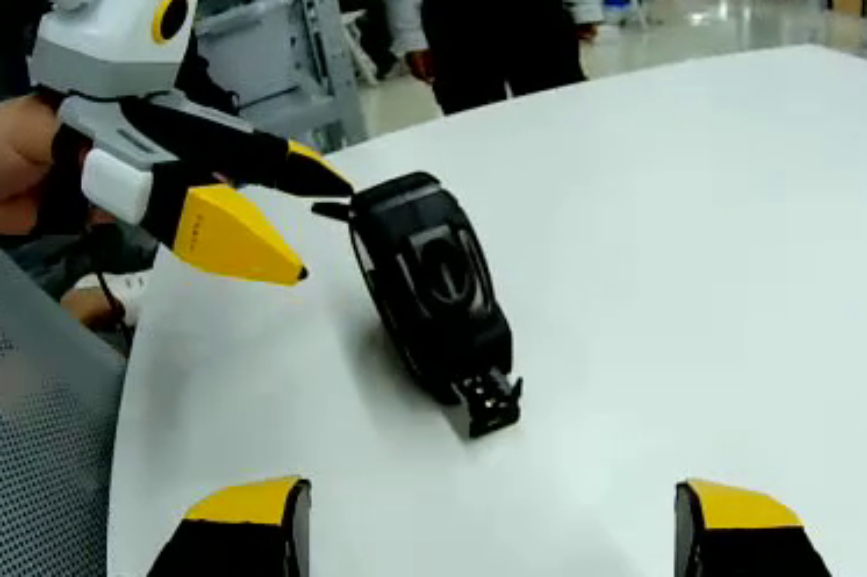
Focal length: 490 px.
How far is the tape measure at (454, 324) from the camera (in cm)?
22.4
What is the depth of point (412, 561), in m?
0.16
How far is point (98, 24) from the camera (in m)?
0.14
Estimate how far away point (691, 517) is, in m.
0.08
